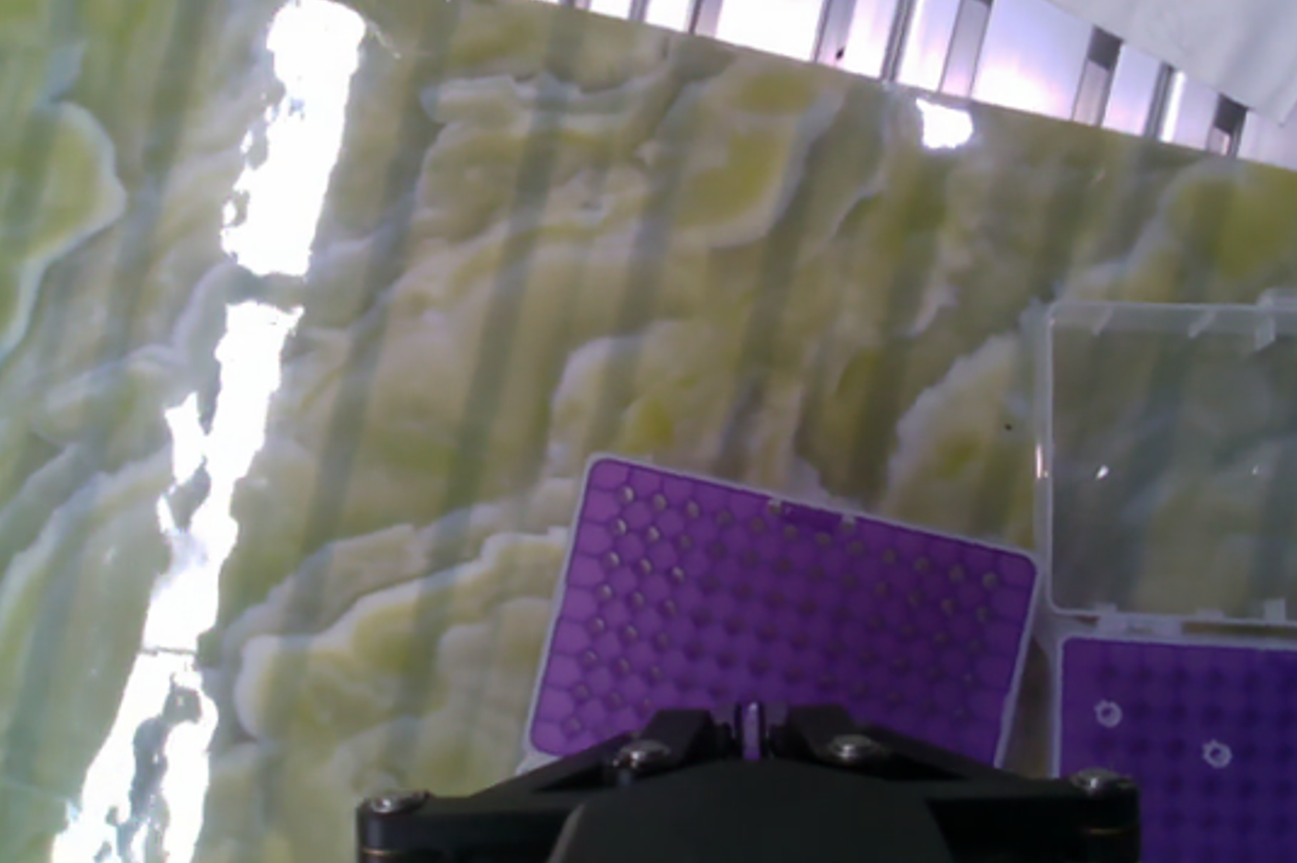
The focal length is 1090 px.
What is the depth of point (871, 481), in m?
0.329
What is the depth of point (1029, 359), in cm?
32.7
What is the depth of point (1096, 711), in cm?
27.8
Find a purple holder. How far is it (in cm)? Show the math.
Position in the image: (743, 597)
Opposite edges: (559, 601), (1011, 701)
Apparent size = √((1011 − 559)² + (701 − 601)²) = 463 px
True size ≈ 12.2 cm
Depth = focal length × true size ÷ apparent size = 1090 × 12.2 ÷ 463 = 28.7 cm
